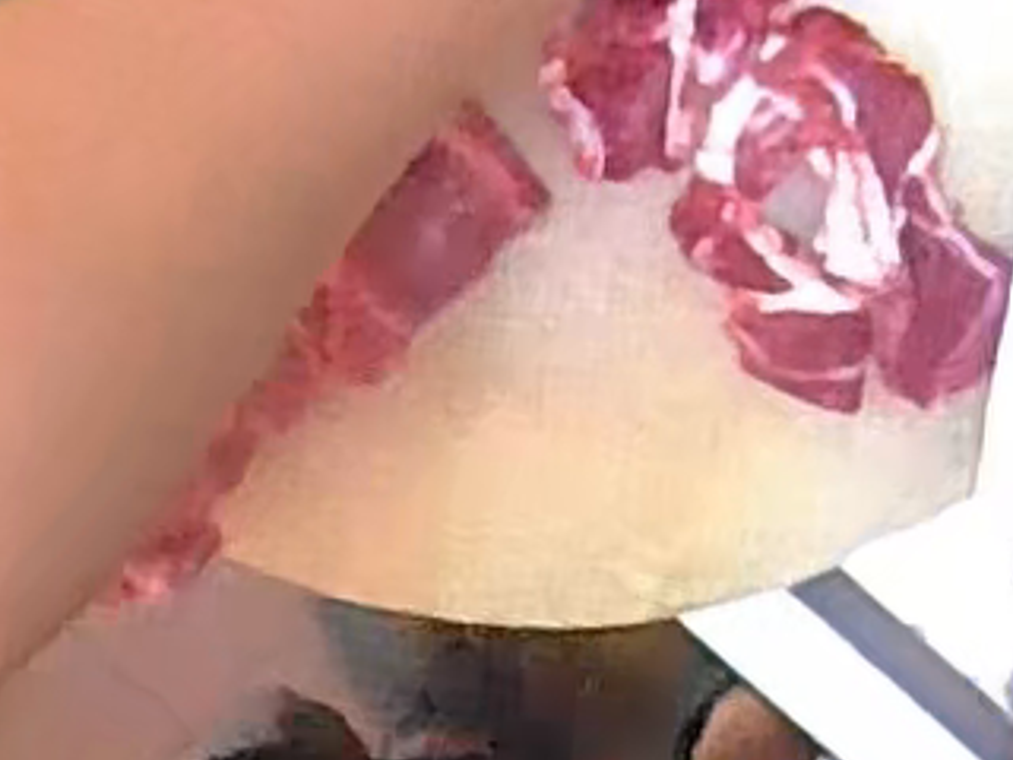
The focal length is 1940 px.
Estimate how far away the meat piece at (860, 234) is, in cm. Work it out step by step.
Edges: (780, 25), (963, 392)
True span ~ 11.0 cm
Span in the image = sqrt((963 - 780)**2 + (392 - 25)**2) = 410 px
Depth = focal length * true span / span in the image = 1940 * 11.0 / 410 = 52.0 cm
